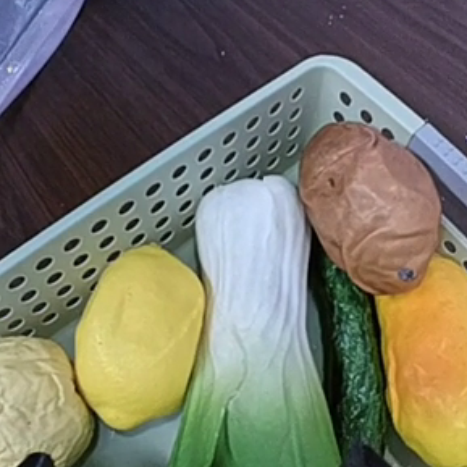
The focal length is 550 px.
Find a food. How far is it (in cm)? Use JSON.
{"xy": [369, 196], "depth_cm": 22.0}
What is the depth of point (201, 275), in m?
0.265
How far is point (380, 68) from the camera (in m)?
0.369
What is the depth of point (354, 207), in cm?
22.2
